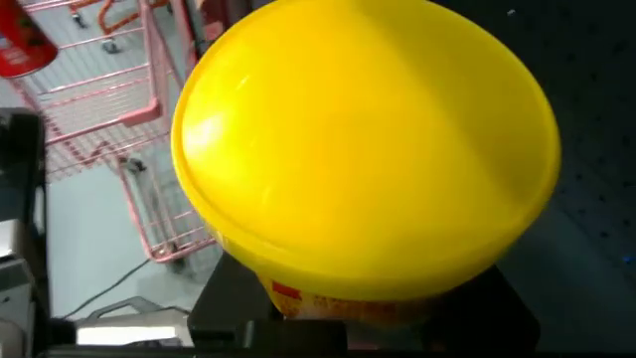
Say the depth of the spot at 596,199. -> 280 millimeters
Which of the two, the spot at 550,287 or the spot at 102,209, is further from the camera? -> the spot at 102,209
Depth of the spot at 117,263 from the viewer? -> 1212 millimeters
